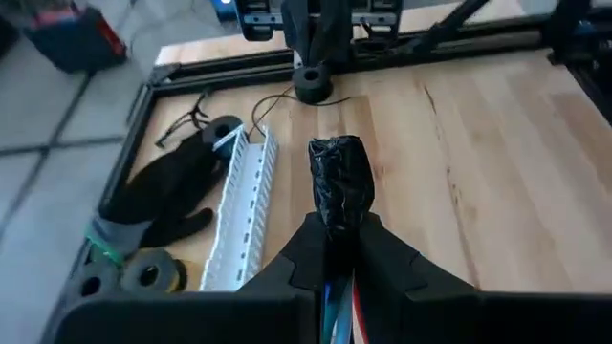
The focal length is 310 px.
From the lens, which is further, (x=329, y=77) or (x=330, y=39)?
(x=329, y=77)

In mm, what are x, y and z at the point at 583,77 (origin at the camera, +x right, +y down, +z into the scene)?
(440, -154, 489)

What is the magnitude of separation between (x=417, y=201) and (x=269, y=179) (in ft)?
0.678

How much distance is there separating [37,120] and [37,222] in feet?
2.712

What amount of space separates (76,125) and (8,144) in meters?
0.408

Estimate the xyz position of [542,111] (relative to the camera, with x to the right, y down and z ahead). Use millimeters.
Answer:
(355, -96, 465)

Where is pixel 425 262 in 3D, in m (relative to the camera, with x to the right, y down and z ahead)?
(0.026, 0.020, 0.069)

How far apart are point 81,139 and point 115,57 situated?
0.753m

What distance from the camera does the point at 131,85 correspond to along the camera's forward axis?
203.7 cm

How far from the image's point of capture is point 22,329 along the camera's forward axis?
4.012ft

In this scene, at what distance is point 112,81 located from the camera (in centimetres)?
209.4

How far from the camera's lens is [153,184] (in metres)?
0.433

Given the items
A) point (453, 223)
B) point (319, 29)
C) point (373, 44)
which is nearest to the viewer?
point (319, 29)

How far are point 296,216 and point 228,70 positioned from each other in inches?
14.09

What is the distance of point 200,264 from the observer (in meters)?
0.401

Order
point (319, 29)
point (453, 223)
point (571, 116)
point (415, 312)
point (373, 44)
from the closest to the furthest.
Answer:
1. point (415, 312)
2. point (319, 29)
3. point (453, 223)
4. point (571, 116)
5. point (373, 44)

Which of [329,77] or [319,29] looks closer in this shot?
[319,29]

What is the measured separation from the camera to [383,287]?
0.070 m

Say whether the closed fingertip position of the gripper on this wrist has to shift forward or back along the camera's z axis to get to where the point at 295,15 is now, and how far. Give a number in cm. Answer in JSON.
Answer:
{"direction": "forward", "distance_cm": 21.8}

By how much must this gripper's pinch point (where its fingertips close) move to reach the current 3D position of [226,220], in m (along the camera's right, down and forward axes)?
(-0.120, 0.042, 0.305)

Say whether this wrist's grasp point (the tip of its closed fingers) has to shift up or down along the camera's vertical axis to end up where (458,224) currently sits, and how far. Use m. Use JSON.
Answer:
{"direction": "down", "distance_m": 0.043}

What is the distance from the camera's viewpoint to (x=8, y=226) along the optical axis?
1.524 metres

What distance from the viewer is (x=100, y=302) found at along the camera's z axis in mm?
35

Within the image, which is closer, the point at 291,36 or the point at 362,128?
the point at 291,36

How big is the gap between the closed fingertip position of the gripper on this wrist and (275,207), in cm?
32.8

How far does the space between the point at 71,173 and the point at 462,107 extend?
1.941 m

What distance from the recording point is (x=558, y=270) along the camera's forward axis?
0.343 metres
